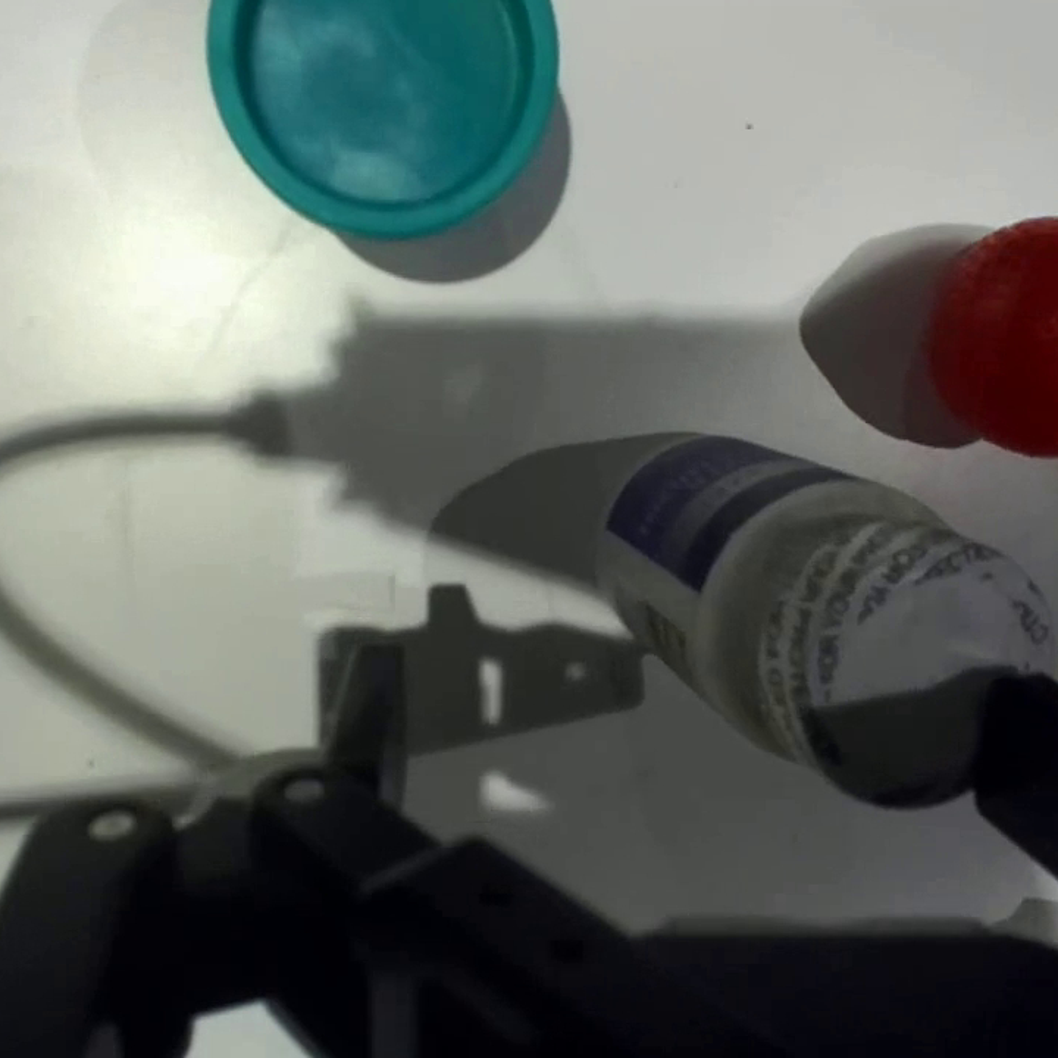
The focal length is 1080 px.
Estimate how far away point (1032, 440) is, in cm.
20.3
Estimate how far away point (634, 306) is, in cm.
22.1
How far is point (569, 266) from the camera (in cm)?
21.8
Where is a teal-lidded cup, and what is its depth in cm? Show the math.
Position in the image: (387, 103)
Edge pixels: (221, 121), (551, 121)
Apparent size = 551 - 221 = 330 px
True size ≈ 4.8 cm
Distance = focal length × true size / apparent size = 1080 × 4.8 / 330 = 15.7 cm
